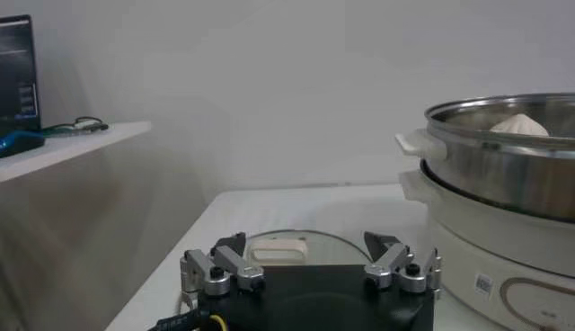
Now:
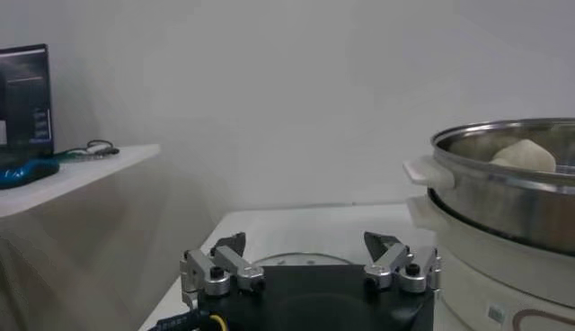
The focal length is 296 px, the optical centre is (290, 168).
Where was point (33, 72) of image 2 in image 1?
[18, 45]
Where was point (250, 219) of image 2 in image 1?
[243, 199]
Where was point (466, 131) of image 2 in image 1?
[461, 107]
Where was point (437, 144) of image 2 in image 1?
[432, 117]
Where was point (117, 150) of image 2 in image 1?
[106, 126]
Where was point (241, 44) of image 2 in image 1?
[234, 18]
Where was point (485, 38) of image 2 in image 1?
[483, 14]
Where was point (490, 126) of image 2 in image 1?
[485, 102]
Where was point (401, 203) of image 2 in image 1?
[395, 183]
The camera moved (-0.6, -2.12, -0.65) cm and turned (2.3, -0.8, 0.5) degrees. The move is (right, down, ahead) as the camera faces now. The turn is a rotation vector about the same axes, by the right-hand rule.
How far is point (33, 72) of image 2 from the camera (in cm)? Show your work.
In image 1: (18, 45)
Lens distortion: small
Corrected for the turn = (18, 45) rotated by (-2.3, 0.8, -0.5) degrees = (29, 62)
Disparity in y = 62 - 72 = -10 px
Pixels from centre = 62 - 168 = -106 px
Depth = (focal length * move down - pixels from centre * move ahead) / disparity = (296 * (-2.12) - (-106) * (-0.65)) / (-10) = (-627.52 - 68.9) / (-10) = -696.42 / (-10) = 69.6 cm
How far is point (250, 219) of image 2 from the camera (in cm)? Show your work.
In image 1: (243, 199)
Lens distortion: small
Corrected for the turn = (243, 199) rotated by (-2.3, 0.8, -0.5) degrees = (247, 211)
Disparity in y = 211 - 219 = -8 px, too small to triangulate
Depth ≈ 72.6 cm
